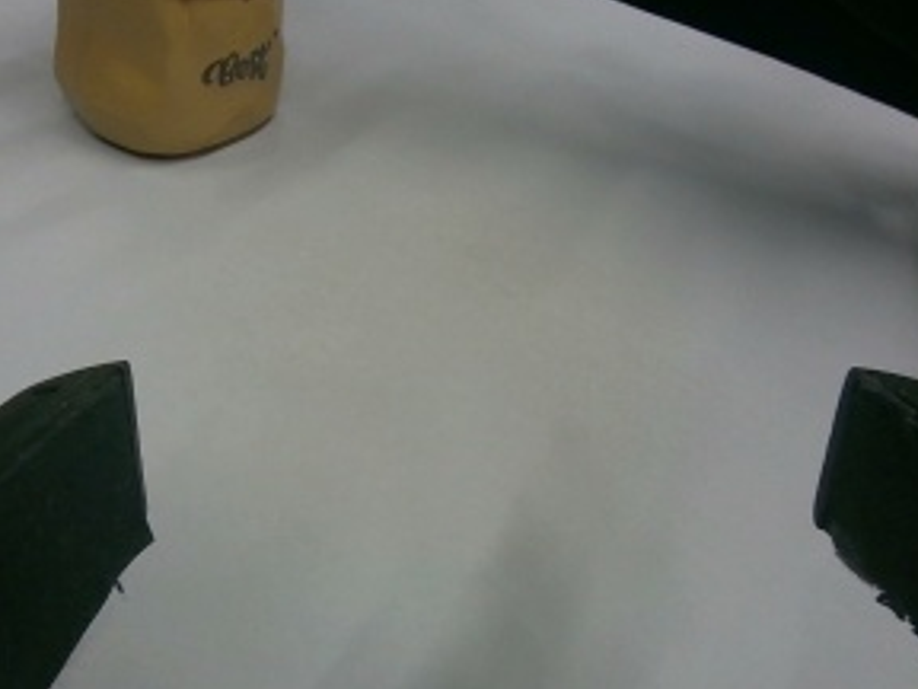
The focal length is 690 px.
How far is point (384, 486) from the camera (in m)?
0.18
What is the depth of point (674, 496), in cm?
19.5
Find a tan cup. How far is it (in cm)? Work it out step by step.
Location: (167, 52)
Edges: (55, 68), (282, 68)
Size in the image = 282 - 55 = 227 px
True size ≈ 8.1 cm
Depth = focal length × true size / size in the image = 690 × 8.1 / 227 = 24.6 cm
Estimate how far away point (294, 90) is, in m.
0.32
